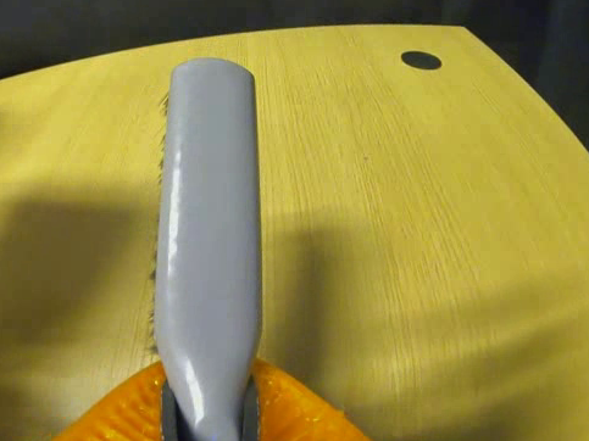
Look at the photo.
How far from the desktop at column 465, row 266 is pixel column 285, row 388? If something is missing from the image, reply 'can't see it'.
Around 6.8 inches.
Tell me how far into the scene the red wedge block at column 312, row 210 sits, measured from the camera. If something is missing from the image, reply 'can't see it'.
can't see it
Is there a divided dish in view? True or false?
False
11 inches — is pixel column 209, row 243 closer than that to the camera? True or false?
True
